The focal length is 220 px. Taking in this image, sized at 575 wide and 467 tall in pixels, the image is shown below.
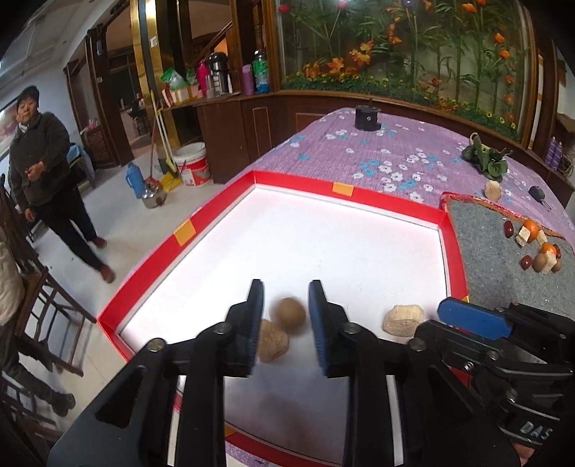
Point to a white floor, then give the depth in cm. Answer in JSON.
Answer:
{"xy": [239, 254], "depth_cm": 20.9}

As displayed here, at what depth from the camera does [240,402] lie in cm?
11.0

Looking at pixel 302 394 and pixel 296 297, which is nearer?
pixel 302 394

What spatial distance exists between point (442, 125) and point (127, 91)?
5.011 m

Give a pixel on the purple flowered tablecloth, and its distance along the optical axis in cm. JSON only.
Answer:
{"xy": [363, 155], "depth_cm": 38.7}

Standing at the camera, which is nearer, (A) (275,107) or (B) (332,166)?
(B) (332,166)

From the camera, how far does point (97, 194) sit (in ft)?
6.963

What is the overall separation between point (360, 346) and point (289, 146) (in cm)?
40.0

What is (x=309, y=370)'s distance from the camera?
12.5cm

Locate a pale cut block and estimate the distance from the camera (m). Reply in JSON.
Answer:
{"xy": [403, 320], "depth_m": 0.126}

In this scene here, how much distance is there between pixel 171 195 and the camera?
5.978 feet

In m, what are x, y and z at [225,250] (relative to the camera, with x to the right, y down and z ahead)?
(-0.058, 0.015, 0.215)

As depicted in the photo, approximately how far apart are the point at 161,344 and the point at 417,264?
21.5 centimetres

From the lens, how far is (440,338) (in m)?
0.084

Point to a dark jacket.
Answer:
[40, 158]

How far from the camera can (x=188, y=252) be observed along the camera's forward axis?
0.213m

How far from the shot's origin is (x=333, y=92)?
1.145 metres

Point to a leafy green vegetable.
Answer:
[485,158]

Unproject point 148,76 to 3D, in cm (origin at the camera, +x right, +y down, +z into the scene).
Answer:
(-127.2, -148.1, 137.1)

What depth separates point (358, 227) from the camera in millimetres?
233

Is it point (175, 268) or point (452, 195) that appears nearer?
point (175, 268)

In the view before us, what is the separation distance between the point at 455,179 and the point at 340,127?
320mm

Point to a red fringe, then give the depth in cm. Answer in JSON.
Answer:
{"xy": [454, 256], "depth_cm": 16.9}
